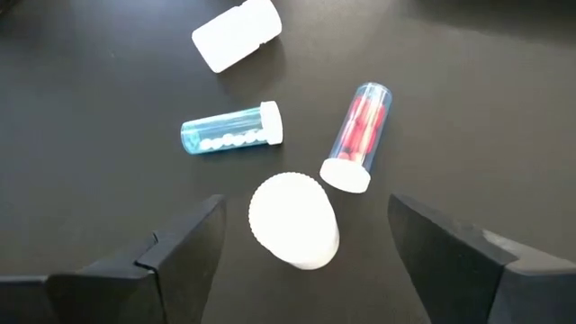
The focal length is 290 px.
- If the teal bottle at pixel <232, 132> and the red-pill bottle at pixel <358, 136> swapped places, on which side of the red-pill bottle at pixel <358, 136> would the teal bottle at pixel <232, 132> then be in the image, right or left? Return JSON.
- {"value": "right"}
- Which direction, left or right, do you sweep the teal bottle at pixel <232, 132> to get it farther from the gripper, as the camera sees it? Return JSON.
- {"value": "left"}
